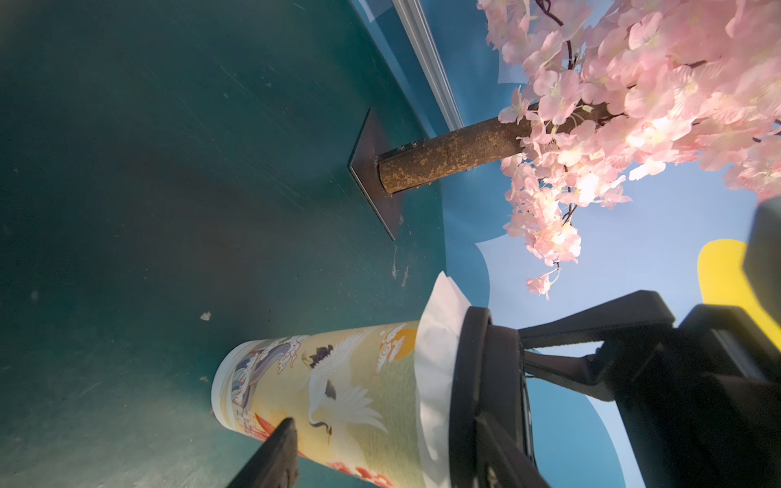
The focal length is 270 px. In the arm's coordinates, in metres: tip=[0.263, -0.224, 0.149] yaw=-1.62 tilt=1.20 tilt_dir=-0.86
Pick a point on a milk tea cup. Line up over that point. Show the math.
Milk tea cup: at (338, 380)
Where the gripper would land: (172, 374)
Gap right in the image ≈ 0.019 m
Gap up in the image ≈ 0.004 m
Image right, in the arm's axes = (cos(yaw), sin(yaw)) = (cos(-1.62), sin(-1.62)) = (-0.049, -0.999)
Image up, in the arm's axes = (-sin(yaw), cos(yaw)) = (0.999, -0.049)
Move = gap right · image right + gap up · image up = 0.019 · (-0.049, -0.999) + 0.004 · (0.999, -0.049) = (0.003, -0.019) m
Target = tip + move = (0.263, -0.224) + (0.003, -0.019) = (0.266, -0.243) m
Distance to move = √(0.003² + (-0.019)²) = 0.019 m
Lined up to begin with (within 0.02 m)? 0.019 < 0.02, so yes
